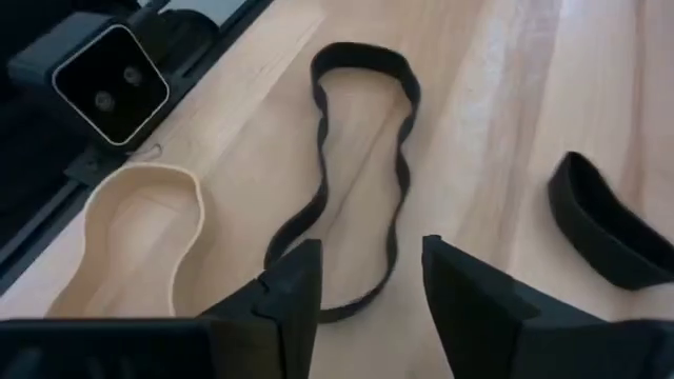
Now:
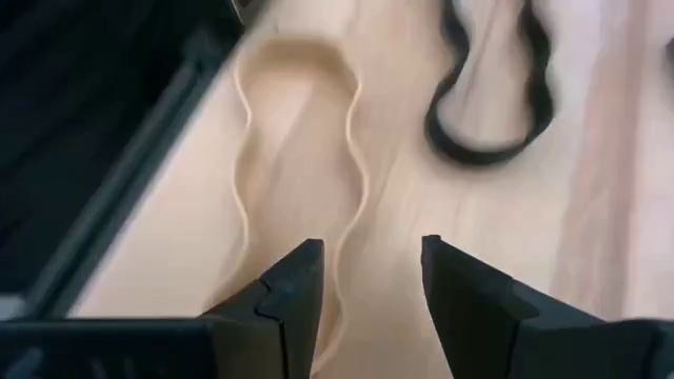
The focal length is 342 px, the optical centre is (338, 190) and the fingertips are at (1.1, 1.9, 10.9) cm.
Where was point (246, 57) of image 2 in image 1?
[107, 184]
